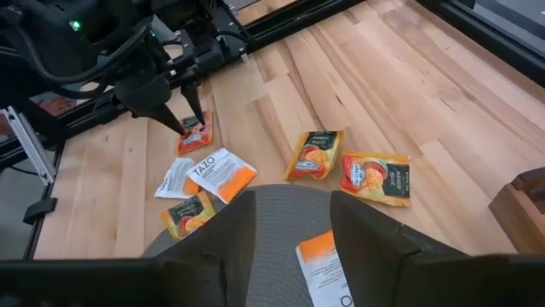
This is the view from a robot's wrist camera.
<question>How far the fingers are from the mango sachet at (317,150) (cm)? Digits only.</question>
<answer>24.8</answer>
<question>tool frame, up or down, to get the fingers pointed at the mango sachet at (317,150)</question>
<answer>down</answer>
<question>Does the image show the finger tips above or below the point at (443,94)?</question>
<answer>below</answer>
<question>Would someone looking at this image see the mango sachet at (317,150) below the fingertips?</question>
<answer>no</answer>
